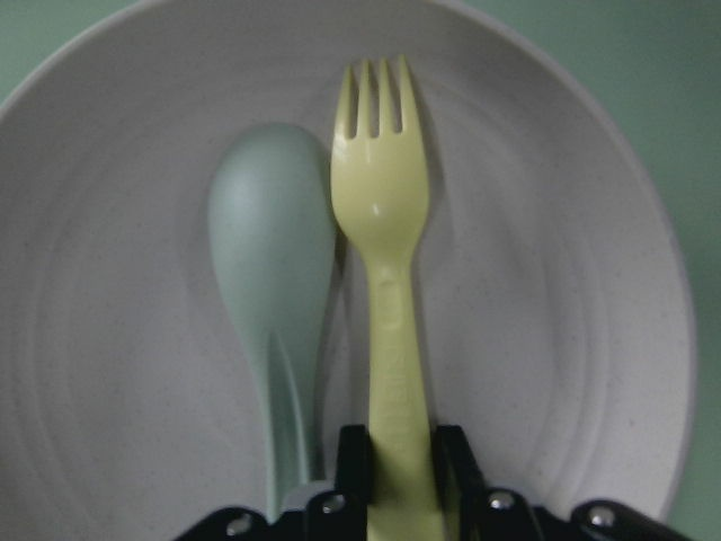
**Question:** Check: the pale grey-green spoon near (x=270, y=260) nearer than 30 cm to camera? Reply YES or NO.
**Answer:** YES.

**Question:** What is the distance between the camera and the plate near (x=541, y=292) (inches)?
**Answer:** About 6.0 in.

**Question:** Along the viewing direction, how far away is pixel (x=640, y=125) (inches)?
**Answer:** About 6.2 in.

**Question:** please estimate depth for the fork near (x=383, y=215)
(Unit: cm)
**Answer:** About 14.3 cm.

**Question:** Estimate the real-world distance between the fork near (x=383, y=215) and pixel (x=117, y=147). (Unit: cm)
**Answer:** About 7.9 cm.

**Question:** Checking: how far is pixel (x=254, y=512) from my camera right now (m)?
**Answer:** About 0.112 m.

